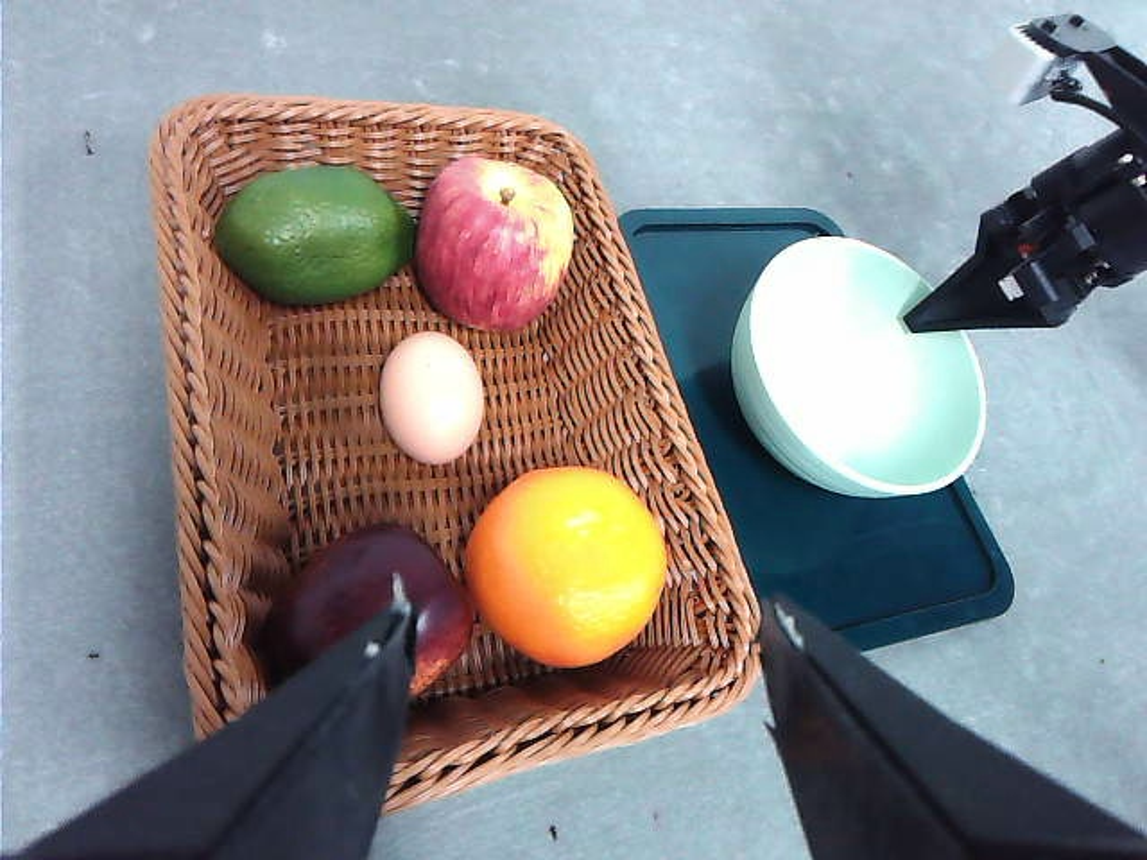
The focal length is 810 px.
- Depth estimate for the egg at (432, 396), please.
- About 13.2 in
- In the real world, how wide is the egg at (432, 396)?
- About 1.7 in
